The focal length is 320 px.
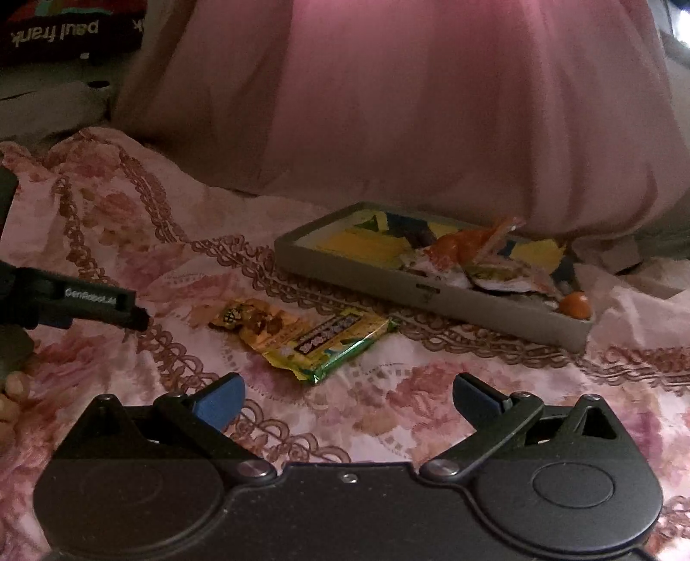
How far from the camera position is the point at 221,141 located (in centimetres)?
75.2

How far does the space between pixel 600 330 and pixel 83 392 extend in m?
0.496

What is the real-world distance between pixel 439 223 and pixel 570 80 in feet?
1.148

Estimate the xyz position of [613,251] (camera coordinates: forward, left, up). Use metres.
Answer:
(0.417, -0.459, 0.080)

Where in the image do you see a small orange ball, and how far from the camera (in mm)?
(575, 304), 244 mm

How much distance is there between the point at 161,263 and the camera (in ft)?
1.306

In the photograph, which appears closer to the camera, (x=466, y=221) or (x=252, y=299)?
(x=252, y=299)

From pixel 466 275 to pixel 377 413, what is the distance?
0.539 feet

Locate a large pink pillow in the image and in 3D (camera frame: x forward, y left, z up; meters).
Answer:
[410, 99], at (0.549, -0.122, 0.397)

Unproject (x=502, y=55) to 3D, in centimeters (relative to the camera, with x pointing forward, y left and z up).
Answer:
(38.1, -25.7, 40.6)

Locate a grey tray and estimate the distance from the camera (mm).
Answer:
(388,281), 309 mm

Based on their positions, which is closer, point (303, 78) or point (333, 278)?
point (333, 278)

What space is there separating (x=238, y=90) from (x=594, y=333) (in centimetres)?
88.6

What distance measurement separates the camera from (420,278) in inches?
11.49

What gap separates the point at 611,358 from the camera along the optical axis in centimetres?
23.9

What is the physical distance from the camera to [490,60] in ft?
1.340

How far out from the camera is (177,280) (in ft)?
1.208

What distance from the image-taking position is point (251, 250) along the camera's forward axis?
0.409 meters

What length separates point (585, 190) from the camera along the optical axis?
1.299 feet

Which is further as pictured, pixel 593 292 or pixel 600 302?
pixel 593 292
